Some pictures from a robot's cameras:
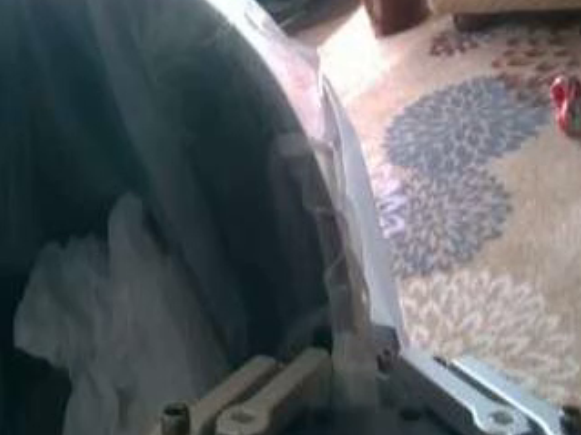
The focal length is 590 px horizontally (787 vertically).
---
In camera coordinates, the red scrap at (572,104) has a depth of 1028 millimeters.
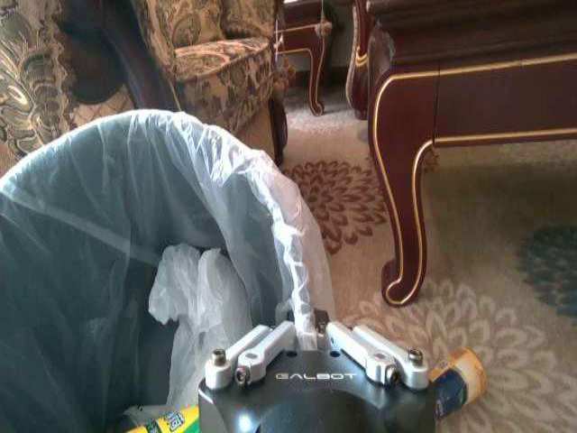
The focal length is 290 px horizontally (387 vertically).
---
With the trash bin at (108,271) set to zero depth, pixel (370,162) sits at 1001 millimeters.
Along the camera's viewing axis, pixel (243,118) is 850 millimeters out.
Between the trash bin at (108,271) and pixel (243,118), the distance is 645 millimeters.
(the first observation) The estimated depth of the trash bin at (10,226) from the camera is 237 millimeters.
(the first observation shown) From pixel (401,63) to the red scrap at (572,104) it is 640 millimeters.
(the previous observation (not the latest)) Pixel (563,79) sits 1090 millimeters from the camera.
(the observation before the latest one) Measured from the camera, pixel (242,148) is 199 millimeters away.
